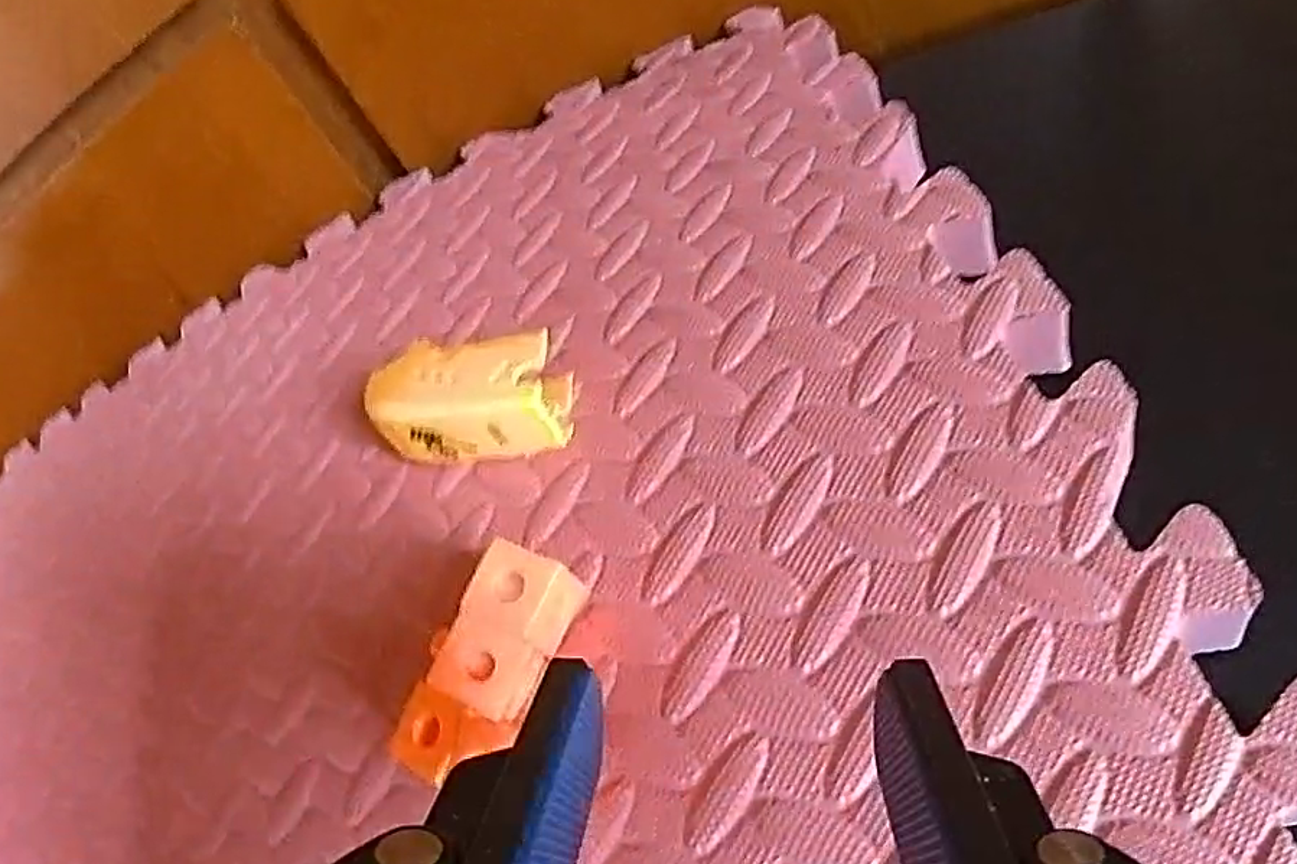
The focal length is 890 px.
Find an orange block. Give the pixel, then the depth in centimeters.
(484, 667), 19 cm

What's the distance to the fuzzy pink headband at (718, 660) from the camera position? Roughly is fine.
I don't see the fuzzy pink headband anywhere in the frame.

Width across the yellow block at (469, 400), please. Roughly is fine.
3 cm

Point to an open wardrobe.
I'd need a view that shows the open wardrobe, and this one doesn't.

